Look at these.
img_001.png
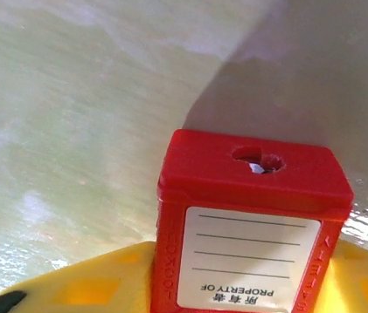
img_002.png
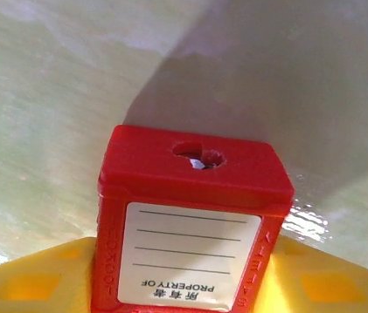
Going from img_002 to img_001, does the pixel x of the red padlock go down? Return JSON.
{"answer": "no"}

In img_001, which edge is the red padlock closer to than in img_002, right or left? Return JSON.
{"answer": "right"}

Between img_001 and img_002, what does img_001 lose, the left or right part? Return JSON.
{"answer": "right"}

